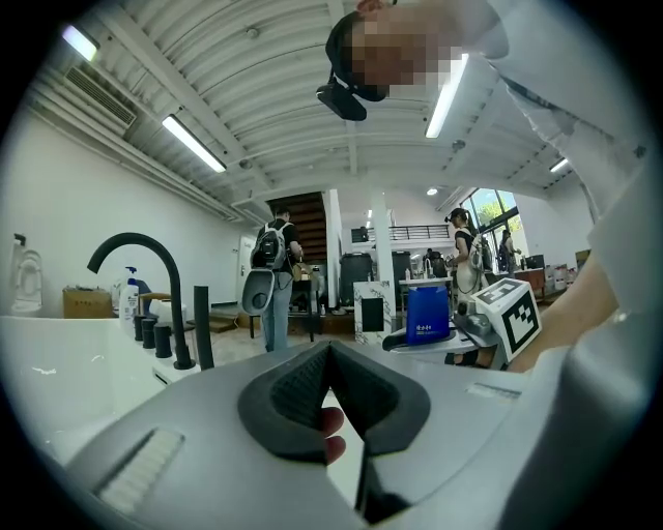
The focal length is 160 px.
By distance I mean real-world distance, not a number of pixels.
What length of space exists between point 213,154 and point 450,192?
8.551 meters

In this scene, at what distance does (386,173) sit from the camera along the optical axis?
257.0 centimetres

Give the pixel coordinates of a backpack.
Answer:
(271, 281)

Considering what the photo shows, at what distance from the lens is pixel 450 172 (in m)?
2.301

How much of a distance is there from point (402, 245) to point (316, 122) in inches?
273.68

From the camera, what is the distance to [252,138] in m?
1.748

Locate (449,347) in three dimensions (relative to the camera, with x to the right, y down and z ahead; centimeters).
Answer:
(11.7, 8.4, 12.4)

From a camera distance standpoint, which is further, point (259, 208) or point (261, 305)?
point (259, 208)

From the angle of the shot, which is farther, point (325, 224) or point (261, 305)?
point (325, 224)

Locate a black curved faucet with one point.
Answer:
[174,283]

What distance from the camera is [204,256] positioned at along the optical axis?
9.473ft

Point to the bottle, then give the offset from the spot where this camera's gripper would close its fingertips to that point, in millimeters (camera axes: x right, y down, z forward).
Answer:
[427, 315], offset (100, 5, 48)

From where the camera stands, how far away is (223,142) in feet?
5.027

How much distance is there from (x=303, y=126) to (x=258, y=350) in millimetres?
2967

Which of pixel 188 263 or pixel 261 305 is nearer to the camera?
pixel 261 305

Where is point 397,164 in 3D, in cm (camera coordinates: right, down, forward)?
(117.5, -181.8, 243.3)

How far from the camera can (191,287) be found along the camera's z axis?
251.0 cm

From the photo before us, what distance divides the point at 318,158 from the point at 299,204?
1.238 m

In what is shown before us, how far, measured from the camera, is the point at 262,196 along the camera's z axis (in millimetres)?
2898

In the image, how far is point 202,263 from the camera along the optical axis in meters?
2.829
